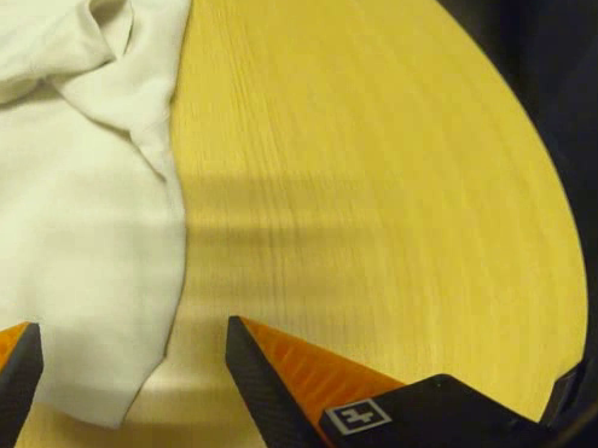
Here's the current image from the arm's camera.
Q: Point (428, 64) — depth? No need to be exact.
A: Around 14 inches.
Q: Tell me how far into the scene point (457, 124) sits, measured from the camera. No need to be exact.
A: Around 13 inches.
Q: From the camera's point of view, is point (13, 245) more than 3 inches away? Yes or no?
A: Yes.
